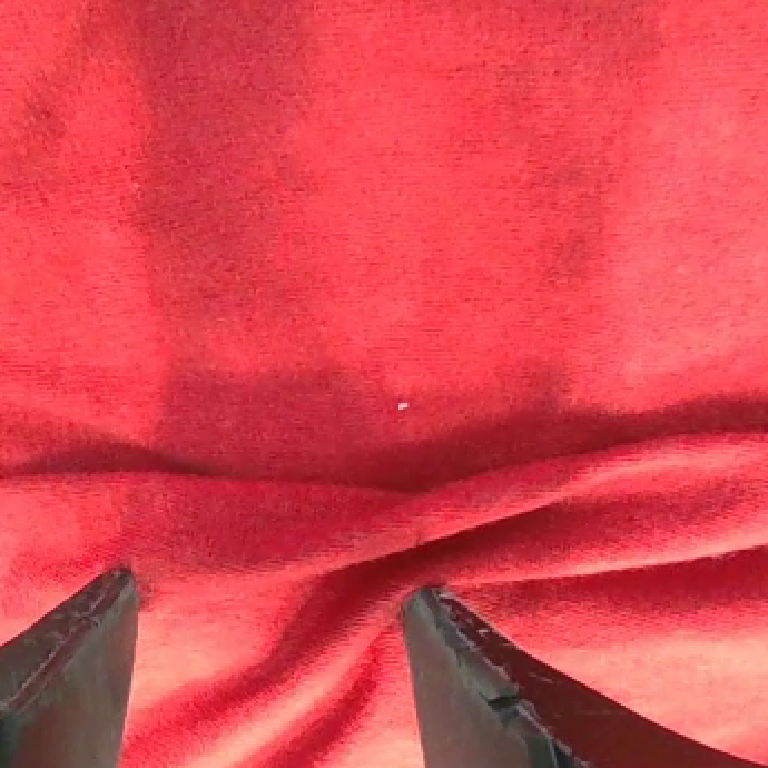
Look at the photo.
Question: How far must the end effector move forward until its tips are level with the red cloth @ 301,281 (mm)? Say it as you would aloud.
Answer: Twenty-one millimetres

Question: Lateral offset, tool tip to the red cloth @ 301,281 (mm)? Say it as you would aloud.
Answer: Right by five millimetres

